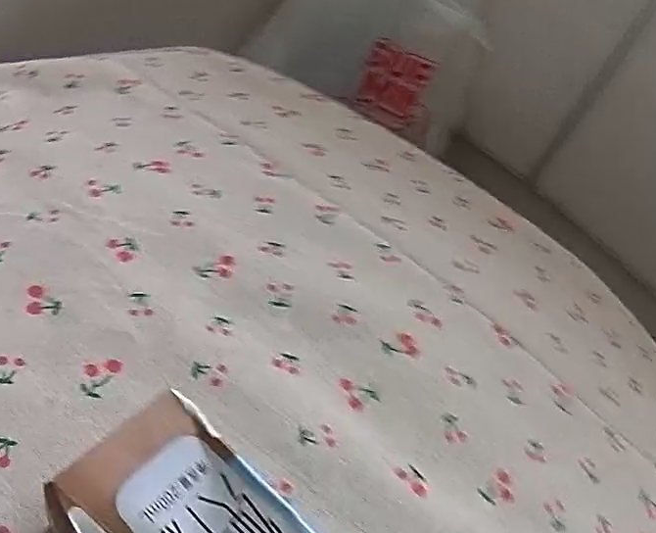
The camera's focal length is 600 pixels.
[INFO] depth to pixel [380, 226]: 33.1 cm
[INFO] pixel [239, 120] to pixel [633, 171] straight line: 64.6 cm
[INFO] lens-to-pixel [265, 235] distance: 29.1 cm
